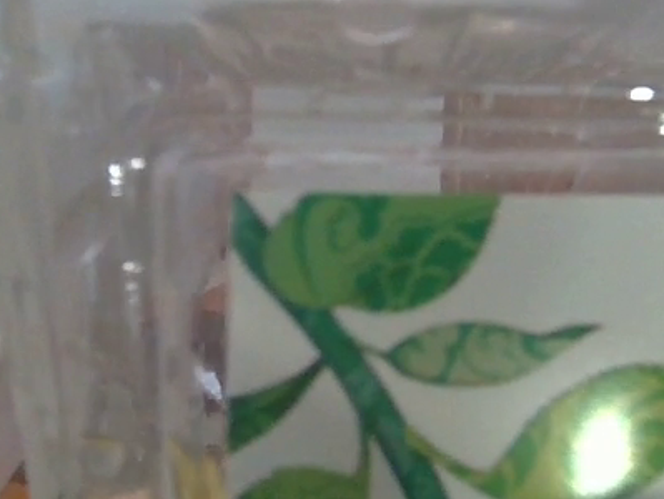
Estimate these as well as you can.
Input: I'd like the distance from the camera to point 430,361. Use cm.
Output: Estimated at 4 centimeters.
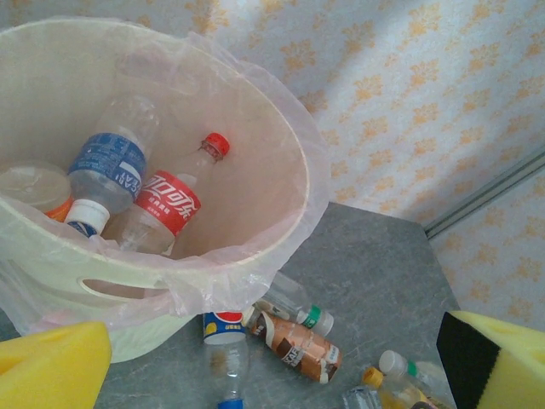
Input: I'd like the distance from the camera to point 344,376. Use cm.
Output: Estimated at 55 centimeters.
